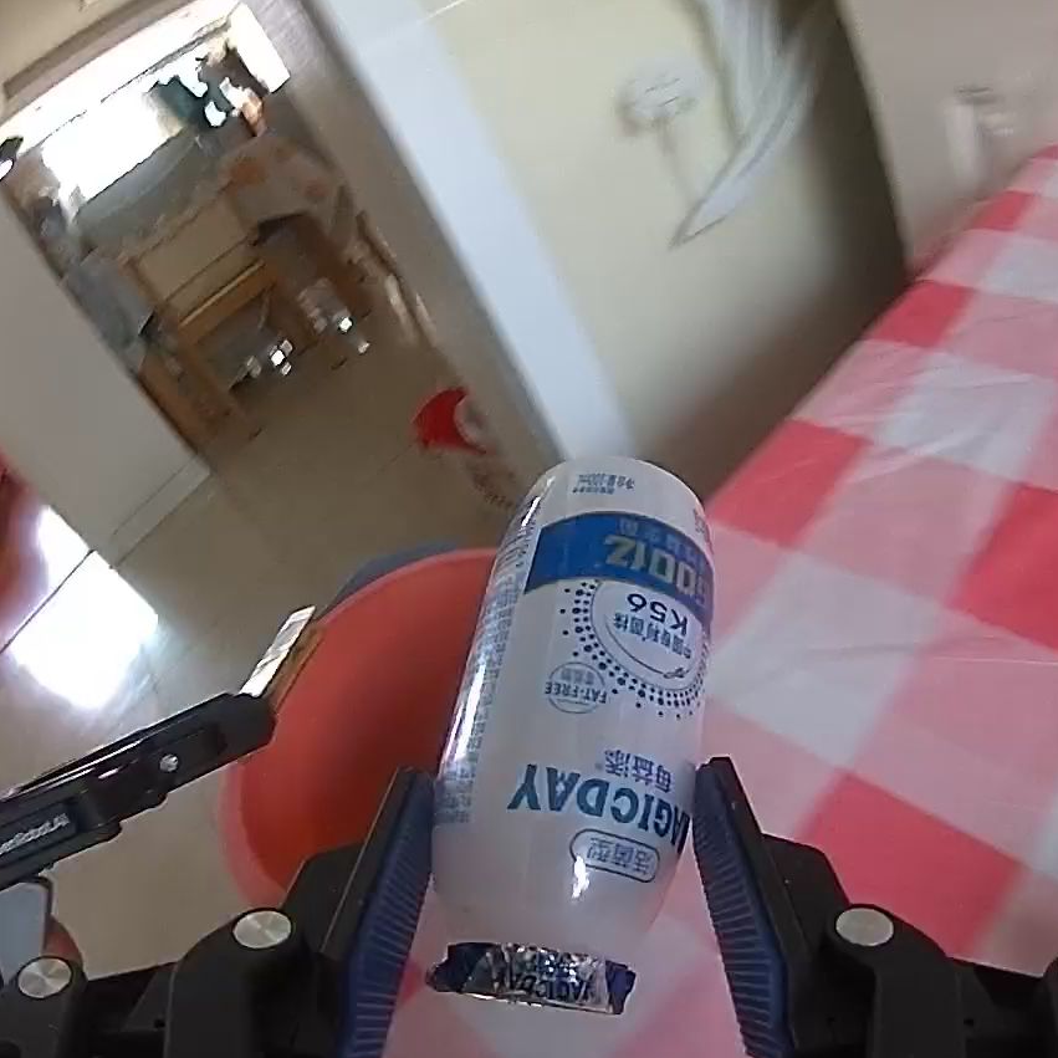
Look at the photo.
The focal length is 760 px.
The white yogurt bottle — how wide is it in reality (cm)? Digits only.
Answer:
4
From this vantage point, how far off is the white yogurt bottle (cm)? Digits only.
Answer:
10
